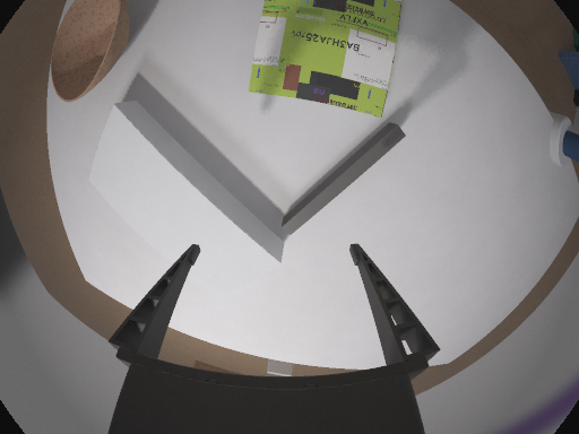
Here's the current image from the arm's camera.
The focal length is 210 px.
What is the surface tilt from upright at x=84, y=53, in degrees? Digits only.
42
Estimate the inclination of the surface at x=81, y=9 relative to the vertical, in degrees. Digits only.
29
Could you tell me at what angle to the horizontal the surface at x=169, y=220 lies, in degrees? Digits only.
0
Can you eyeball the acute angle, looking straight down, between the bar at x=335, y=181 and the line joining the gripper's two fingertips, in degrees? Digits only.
46
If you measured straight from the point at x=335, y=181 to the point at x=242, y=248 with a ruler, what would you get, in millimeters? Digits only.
116
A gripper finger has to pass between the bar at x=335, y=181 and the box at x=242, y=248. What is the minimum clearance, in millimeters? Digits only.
23
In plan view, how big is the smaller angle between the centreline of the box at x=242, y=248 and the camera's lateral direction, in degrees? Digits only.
47
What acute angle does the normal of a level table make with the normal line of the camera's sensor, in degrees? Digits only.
30
